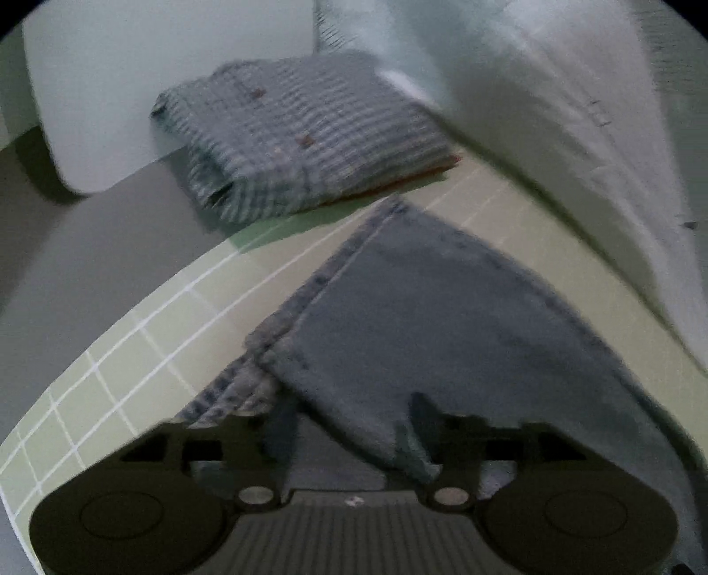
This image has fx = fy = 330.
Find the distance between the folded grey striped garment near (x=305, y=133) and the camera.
Roughly 26.4 cm
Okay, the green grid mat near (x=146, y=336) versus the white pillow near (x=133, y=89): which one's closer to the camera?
The green grid mat
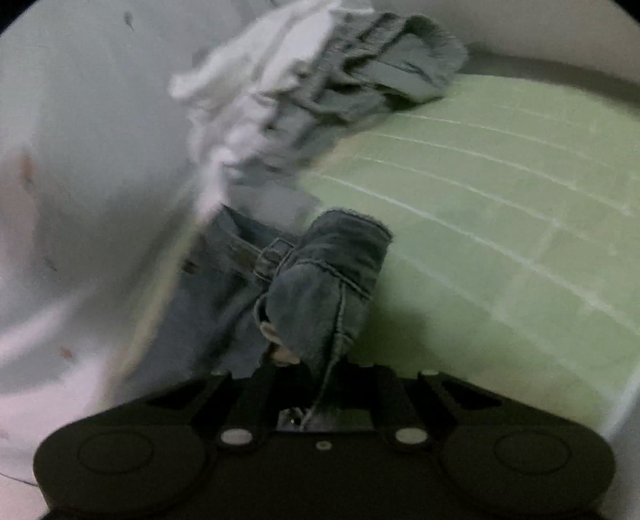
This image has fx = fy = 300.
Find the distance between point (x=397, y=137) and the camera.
Roughly 27.7 cm
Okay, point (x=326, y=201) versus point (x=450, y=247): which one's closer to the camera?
Point (x=450, y=247)
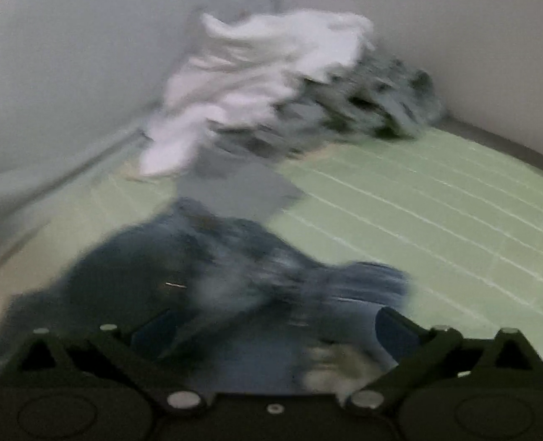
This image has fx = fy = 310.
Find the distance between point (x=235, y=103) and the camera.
Roughly 35.4 cm
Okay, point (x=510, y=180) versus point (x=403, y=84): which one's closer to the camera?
Point (x=510, y=180)
